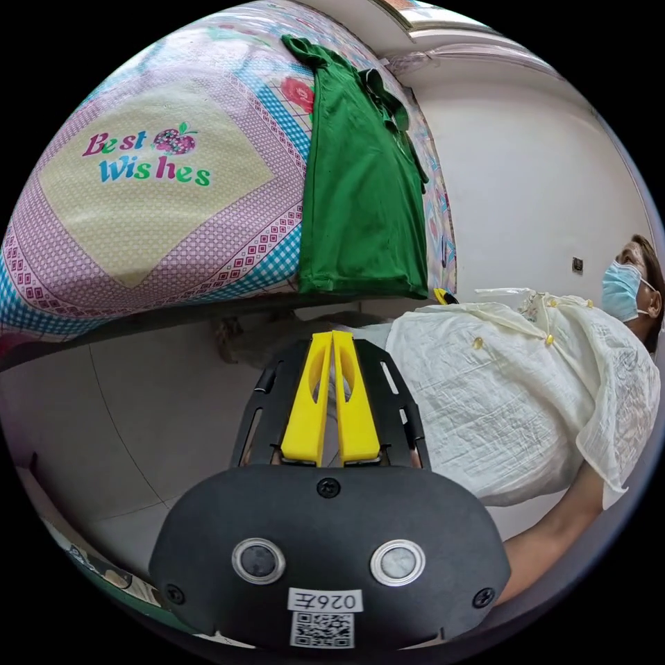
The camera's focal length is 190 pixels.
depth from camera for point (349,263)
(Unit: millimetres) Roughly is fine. I'd say 307 millimetres.
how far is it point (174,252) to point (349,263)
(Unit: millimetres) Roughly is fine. About 249 millimetres, straight-line.
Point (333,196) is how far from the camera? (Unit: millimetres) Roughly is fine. Maybe 255 millimetres.
